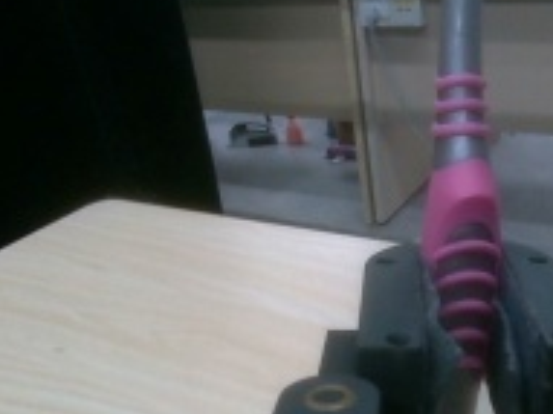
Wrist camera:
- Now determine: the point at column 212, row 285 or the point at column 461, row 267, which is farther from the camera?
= point at column 212, row 285
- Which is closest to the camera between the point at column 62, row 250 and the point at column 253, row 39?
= point at column 62, row 250
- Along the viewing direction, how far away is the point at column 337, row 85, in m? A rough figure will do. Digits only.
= 1.8
